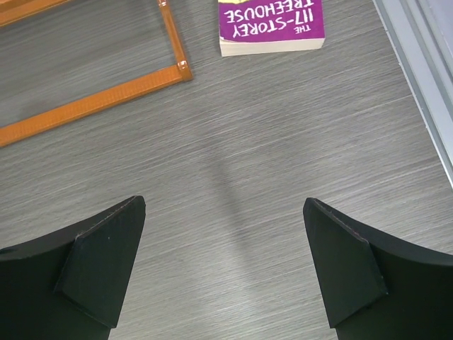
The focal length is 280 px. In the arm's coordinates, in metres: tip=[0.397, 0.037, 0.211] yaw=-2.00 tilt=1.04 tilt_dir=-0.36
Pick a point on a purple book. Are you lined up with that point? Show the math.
Purple book: pixel (245, 20)
Where the gripper would land if lowered straight down: (242, 210)
Offset right in the image ≈ 0.006 m
Offset up in the image ≈ 0.230 m
Image right, in the arm's axes = (cos(yaw), sin(yaw)) = (cos(-2.00), sin(-2.00)) = (-0.416, -0.909)
Image up, in the arm's axes = (-sin(yaw), cos(yaw)) = (0.909, -0.416)
Move = offset right * image right + offset up * image up = 0.006 * (-0.416, -0.909) + 0.230 * (0.909, -0.416) = (0.207, -0.101) m
Target = tip + move = (0.397, 0.037) + (0.207, -0.101) = (0.604, -0.064) m
Length of the move = sqrt(0.207^2 + (-0.101)^2) = 0.230 m
Lined up (within 0.02 m)? 0.230 >= 0.02, so no
